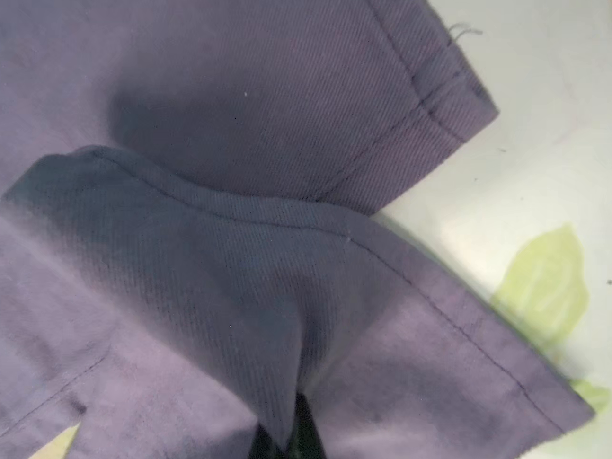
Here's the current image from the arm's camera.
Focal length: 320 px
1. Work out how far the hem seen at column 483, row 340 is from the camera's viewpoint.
approx. 135mm
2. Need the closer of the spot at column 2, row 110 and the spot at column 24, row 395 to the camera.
the spot at column 2, row 110
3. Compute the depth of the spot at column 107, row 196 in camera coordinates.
approx. 107mm
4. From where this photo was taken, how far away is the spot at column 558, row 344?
approx. 135mm
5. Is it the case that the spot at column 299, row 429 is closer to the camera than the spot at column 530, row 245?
yes
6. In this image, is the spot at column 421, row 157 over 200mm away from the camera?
no
